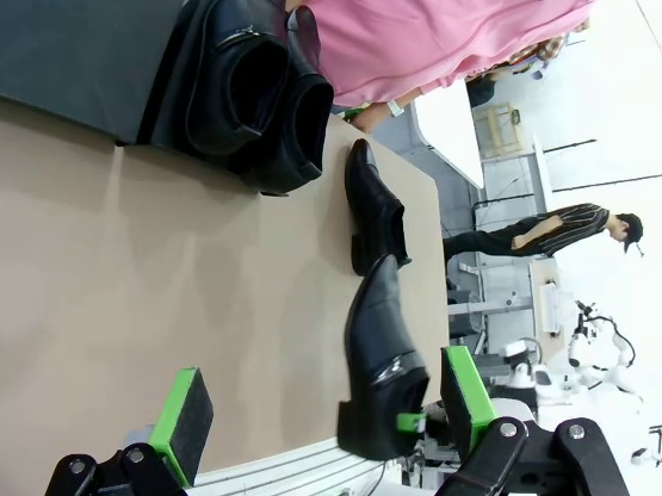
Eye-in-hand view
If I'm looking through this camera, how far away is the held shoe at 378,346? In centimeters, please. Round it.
The camera is 50 cm from the held shoe at 378,346.

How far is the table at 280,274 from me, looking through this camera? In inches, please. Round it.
Roughly 25 in.

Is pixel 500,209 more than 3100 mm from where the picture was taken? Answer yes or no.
Yes

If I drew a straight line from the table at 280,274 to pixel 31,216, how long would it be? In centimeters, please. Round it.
About 37 cm apart.

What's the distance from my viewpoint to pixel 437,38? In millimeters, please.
Somewhere near 694 mm.

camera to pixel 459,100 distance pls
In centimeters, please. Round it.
Roughly 160 cm from the viewpoint.

